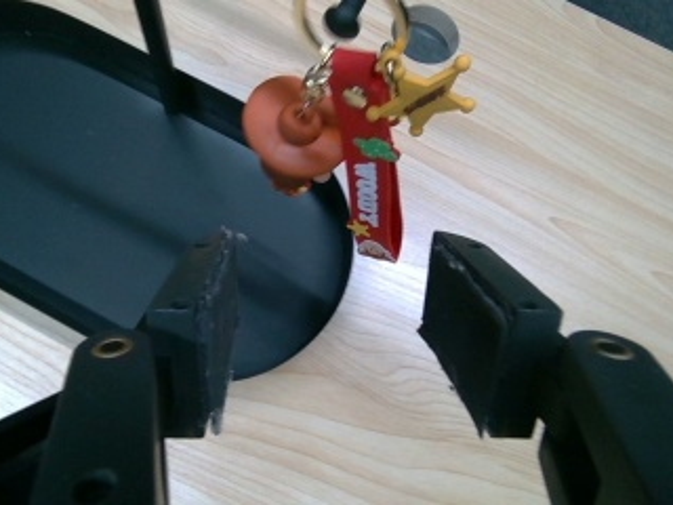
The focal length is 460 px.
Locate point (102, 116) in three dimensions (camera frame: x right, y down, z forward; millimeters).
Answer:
(-146, -85, 271)

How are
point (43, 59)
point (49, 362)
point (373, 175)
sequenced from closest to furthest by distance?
point (373, 175), point (49, 362), point (43, 59)

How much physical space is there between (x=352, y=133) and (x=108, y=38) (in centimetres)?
20.8

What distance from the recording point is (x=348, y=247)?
27.5 cm

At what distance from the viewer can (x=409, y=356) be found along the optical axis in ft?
0.904

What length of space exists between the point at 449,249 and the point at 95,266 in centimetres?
22.2

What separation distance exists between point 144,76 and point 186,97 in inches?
1.29

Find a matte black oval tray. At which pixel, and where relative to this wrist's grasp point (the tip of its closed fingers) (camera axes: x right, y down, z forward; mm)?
(43, 177), offset (-174, -53, 144)

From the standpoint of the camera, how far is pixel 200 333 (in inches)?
2.92

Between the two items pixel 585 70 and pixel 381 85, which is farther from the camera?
pixel 585 70

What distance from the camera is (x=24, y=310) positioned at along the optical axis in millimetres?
241

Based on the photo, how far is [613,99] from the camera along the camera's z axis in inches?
13.72

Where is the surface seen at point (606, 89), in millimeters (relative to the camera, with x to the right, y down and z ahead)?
(196, -119, 350)

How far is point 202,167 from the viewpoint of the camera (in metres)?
0.276

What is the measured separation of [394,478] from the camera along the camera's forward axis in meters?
0.258

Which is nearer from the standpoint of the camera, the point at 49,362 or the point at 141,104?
the point at 49,362

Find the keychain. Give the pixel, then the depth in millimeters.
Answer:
(371, 137), 155 millimeters

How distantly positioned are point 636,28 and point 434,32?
49.90 inches

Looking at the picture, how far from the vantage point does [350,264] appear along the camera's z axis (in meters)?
0.261
